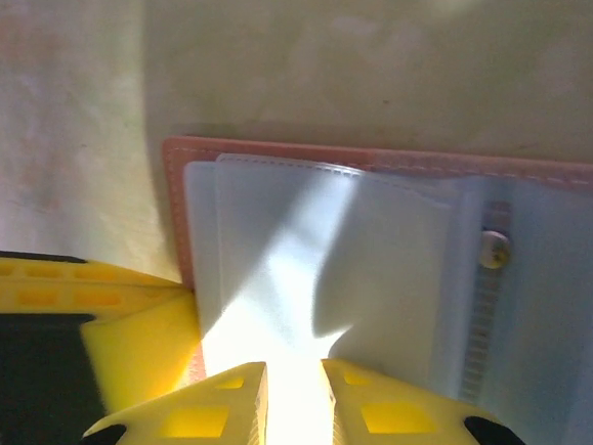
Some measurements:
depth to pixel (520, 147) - 2.6 inches
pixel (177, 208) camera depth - 4.4 inches
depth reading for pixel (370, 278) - 3.3 inches
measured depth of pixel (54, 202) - 5.9 inches
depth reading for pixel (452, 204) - 2.8 inches
